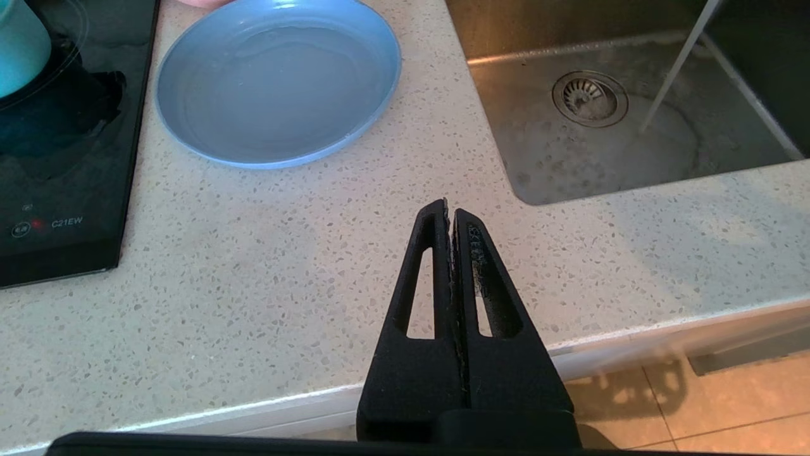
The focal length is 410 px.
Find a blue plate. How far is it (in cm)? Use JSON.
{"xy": [278, 83], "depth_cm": 36.5}
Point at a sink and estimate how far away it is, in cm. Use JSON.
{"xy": [632, 152], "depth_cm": 56.5}
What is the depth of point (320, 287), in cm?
27.4
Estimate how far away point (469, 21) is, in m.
0.598
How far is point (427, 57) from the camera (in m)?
0.368
